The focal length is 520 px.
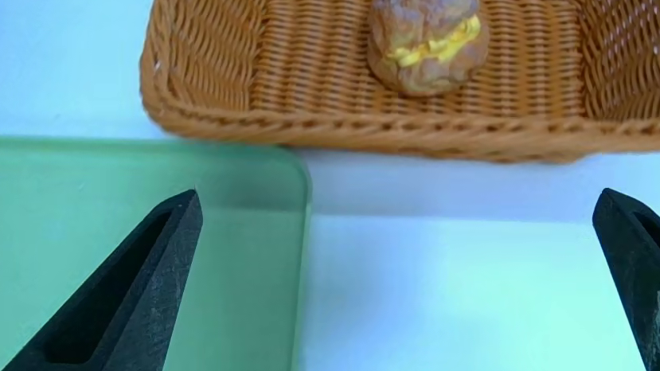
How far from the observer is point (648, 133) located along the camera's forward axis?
24.3 centimetres

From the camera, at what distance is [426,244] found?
1.047 feet

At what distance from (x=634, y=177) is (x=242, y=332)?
10.48 inches

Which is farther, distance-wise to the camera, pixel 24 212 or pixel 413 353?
pixel 24 212

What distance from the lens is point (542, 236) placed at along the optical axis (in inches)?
12.41

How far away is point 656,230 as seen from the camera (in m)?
0.096

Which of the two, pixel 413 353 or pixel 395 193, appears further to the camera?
pixel 395 193

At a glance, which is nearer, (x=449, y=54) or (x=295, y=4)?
(x=449, y=54)

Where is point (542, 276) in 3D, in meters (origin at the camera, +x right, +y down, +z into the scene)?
(0.129, 0.055, 0.305)

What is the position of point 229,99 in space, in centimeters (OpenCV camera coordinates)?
(-6.4, -5.4, 34.0)

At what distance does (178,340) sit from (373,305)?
118 mm

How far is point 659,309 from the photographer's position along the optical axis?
87 millimetres

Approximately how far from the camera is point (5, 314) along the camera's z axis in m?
0.321

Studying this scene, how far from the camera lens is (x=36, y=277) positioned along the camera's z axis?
1.081 feet

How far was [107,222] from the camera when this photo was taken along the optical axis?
34.1 centimetres

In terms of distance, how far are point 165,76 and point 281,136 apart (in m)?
0.072

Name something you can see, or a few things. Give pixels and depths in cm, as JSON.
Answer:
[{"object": "pastry", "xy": [427, 29], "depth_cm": 30.5}, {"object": "orange basket", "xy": [220, 42], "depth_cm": 34.2}]

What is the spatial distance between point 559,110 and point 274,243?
202mm
